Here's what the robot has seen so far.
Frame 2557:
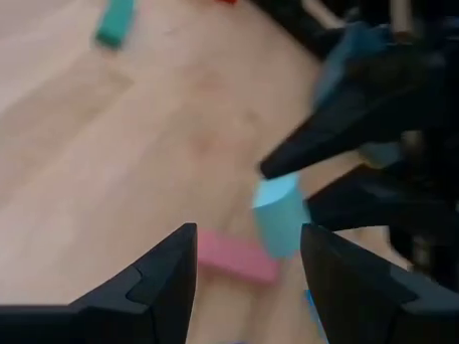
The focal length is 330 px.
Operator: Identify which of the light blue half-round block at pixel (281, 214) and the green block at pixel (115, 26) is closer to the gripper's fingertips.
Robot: light blue half-round block
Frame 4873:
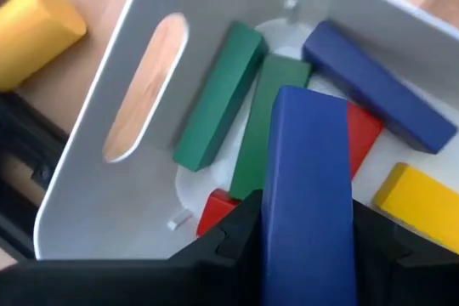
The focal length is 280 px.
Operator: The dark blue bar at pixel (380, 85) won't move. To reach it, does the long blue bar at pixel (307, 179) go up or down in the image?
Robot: up
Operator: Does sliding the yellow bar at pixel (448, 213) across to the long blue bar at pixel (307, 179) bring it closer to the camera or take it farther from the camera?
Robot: closer
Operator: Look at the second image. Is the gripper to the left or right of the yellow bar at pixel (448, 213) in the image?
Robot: left
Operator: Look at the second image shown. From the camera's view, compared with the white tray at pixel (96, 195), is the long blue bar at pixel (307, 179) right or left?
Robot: right
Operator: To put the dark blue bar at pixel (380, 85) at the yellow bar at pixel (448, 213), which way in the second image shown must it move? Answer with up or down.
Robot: down
